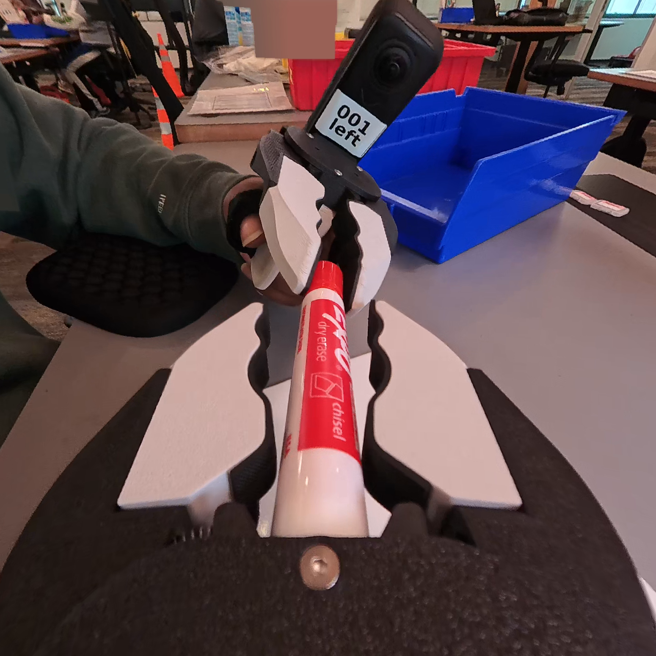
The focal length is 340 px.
Of the two, the spot at x=288, y=238 and the white-and-red dry-erase marker located at x=322, y=405, the farther is the spot at x=288, y=238.
Of the two, the spot at x=238, y=152 and the spot at x=506, y=348, the one nearest the camera is the spot at x=506, y=348.
Between the spot at x=210, y=601 and the white-and-red dry-erase marker located at x=322, y=405, the distance is 1.7 in.
The estimated depth of the spot at x=588, y=49 from the camera is 176.6 in.
From the viewpoint of this photo, the spot at x=77, y=51 is 130.5 in away.
